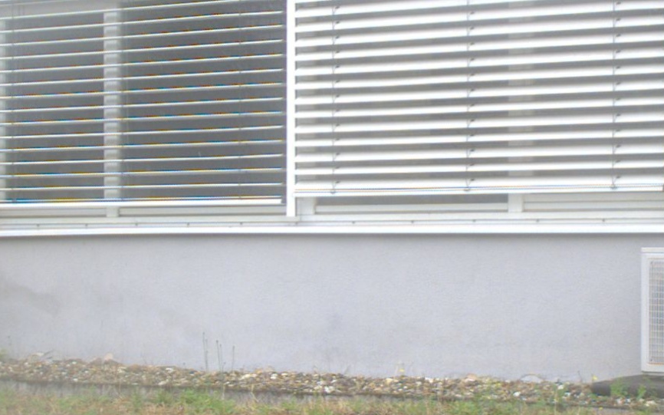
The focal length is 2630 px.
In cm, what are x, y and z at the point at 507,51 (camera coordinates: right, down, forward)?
(80, -71, 1203)

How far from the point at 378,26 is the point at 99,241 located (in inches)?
73.3

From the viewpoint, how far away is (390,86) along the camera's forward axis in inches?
494

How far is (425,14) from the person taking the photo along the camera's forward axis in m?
12.3

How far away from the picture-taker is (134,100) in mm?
13527

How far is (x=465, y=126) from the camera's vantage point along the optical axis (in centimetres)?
1353

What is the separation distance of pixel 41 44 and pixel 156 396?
4.19 metres

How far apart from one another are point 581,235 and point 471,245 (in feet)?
1.91

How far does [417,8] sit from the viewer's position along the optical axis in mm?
12385

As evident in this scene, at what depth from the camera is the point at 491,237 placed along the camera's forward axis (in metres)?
12.0

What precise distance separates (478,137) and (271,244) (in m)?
1.26

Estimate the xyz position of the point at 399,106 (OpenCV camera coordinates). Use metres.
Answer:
(0.31, -0.47, 12.38)

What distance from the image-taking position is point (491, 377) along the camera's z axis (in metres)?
12.0

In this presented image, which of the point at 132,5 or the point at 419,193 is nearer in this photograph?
the point at 419,193

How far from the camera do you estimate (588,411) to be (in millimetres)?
10818

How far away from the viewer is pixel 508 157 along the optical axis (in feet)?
39.5

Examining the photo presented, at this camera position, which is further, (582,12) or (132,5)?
(132,5)

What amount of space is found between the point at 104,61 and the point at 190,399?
249cm

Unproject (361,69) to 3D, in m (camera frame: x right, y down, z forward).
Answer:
(0.14, -0.67, 12.79)

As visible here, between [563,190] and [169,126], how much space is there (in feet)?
7.97
